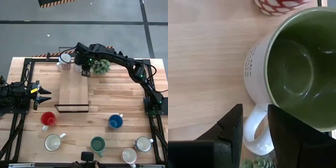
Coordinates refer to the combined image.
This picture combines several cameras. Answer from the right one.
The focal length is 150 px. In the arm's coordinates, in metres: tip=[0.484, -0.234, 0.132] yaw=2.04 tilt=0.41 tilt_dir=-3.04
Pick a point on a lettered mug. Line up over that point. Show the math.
Lettered mug: at (311, 70)
Where the gripper would land: (242, 100)
Error right in the image ≈ 0.077 m
Error up in the image ≈ 0.037 m
Image right, in the arm's axes = (cos(yaw), sin(yaw)) = (cos(2.04), sin(2.04)) = (-0.452, 0.892)
Image up, in the arm's axes = (-sin(yaw), cos(yaw)) = (-0.892, -0.452)
Move = error right × image right + error up × image up = 0.077 × (-0.452, 0.892) + 0.037 × (-0.892, -0.452) = (-0.068, 0.052) m
Goal = tip + move = (0.484, -0.234) + (-0.068, 0.052) = (0.416, -0.182) m
Length of the move = √((-0.068)² + 0.052²) = 0.086 m
Lined up already (within 0.02 m)? 0.086 ≥ 0.02, so no
